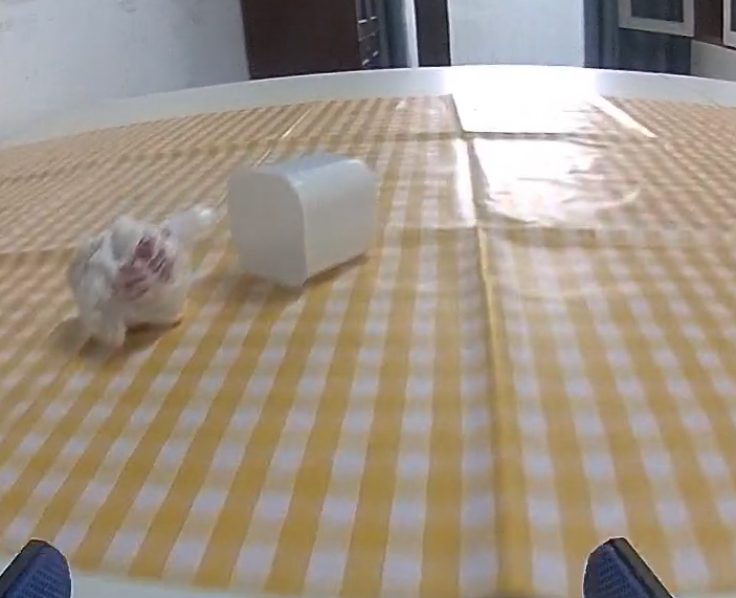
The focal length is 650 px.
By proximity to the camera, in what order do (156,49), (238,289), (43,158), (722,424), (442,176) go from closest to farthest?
1. (722,424)
2. (238,289)
3. (442,176)
4. (43,158)
5. (156,49)

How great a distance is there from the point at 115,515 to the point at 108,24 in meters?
1.57

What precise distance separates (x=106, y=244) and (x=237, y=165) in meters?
0.30

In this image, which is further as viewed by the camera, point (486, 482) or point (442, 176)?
point (442, 176)

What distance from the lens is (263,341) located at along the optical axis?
292mm

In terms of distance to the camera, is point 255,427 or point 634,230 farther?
point 634,230

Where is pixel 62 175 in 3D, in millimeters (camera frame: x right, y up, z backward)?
(-346, 149, -670)

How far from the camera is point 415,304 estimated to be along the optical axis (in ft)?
1.03

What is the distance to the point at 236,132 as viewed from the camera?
2.431ft

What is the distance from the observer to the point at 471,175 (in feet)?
1.66

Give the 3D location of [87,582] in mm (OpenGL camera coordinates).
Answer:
(-85, -85, -168)

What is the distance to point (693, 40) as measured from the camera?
2.72 meters

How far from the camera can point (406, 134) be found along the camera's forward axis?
25.17 inches

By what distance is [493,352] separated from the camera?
0.881 ft

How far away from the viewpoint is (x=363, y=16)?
95.16 inches

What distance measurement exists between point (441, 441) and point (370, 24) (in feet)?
8.81

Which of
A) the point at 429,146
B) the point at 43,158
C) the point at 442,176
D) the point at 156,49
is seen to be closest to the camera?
the point at 442,176

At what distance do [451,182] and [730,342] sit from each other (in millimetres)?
272

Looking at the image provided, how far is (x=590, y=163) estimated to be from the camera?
0.52 meters

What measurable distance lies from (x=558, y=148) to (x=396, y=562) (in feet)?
1.60

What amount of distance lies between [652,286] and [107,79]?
4.883 ft

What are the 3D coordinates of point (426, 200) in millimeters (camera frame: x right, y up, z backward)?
(42, 70, -453)
